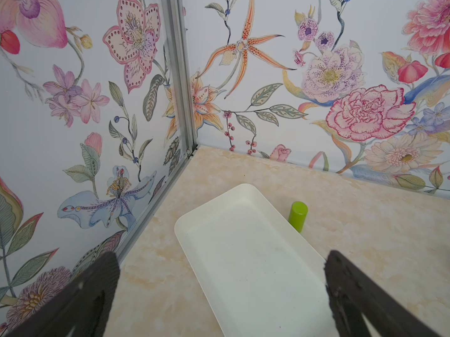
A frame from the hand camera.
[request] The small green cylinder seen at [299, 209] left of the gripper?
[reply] No
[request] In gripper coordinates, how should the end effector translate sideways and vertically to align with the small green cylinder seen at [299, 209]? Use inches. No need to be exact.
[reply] Move the gripper 6 inches to the right and 8 inches down.
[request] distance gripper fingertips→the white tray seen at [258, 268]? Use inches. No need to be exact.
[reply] Estimated at 13 inches.
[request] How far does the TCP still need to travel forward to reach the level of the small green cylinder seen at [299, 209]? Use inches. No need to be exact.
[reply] Approximately 9 inches.
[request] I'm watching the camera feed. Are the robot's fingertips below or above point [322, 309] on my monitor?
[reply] In the picture, the robot's fingertips are above point [322, 309].
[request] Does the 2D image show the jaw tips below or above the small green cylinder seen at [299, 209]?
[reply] The jaw tips appear below the small green cylinder seen at [299, 209] in the 2D image.
